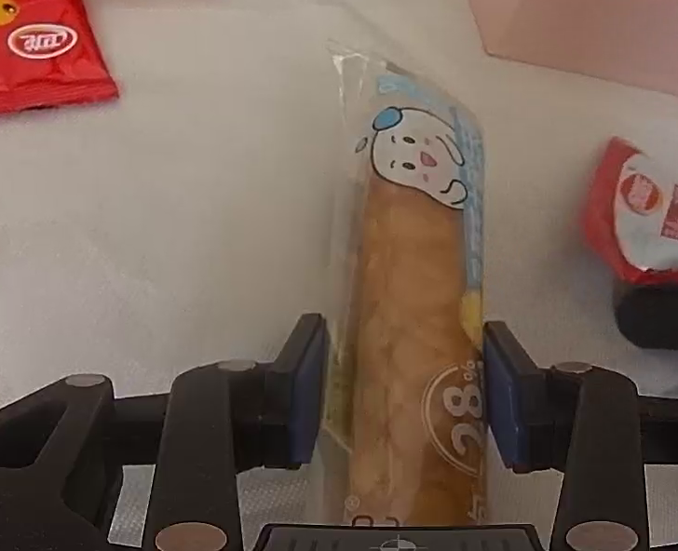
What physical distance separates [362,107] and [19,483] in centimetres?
12.2

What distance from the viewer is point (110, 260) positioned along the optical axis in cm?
16.7

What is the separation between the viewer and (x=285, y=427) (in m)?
0.10

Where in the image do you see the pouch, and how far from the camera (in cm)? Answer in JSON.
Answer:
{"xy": [664, 208], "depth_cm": 19.6}

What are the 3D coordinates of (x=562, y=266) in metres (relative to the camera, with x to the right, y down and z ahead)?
(0.067, -0.002, 0.204)

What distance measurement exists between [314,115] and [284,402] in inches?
5.04

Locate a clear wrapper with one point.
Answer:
(413,226)

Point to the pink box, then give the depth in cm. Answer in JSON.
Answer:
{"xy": [627, 21], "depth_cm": 24.1}

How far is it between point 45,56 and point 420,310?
5.36 inches

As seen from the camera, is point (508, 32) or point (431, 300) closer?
point (431, 300)

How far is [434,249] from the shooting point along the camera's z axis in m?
0.14

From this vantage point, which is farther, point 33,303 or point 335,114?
point 335,114

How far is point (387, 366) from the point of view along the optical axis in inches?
5.21

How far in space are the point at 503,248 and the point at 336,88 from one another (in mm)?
75

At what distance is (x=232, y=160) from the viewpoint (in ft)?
0.64

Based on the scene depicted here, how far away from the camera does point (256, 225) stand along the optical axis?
18.4 centimetres

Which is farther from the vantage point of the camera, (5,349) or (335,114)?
(335,114)

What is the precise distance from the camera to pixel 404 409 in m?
0.13

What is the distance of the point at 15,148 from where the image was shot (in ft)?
0.58

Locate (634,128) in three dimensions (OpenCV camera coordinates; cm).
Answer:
(11.7, -5.6, 25.5)
